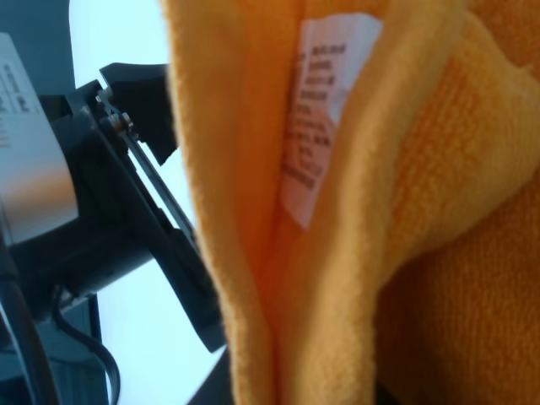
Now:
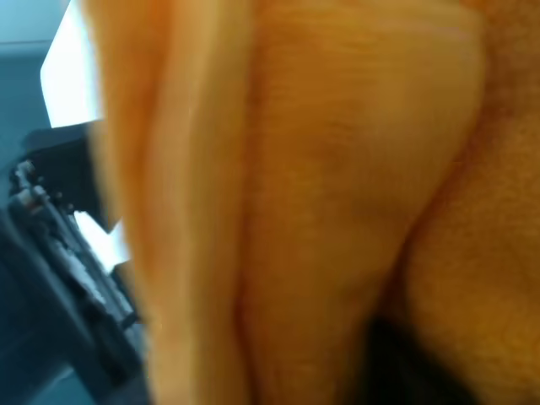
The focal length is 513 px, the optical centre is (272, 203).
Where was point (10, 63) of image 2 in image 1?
out of view
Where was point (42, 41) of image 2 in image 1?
out of view
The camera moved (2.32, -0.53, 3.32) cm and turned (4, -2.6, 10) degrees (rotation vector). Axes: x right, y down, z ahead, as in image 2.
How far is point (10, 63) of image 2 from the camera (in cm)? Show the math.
Same point in image 1: out of view, so can't triangulate
Depth ~ 68.5 cm
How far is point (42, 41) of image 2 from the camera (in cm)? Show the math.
Same point in image 1: out of view, so can't triangulate
Depth ~ 66.5 cm
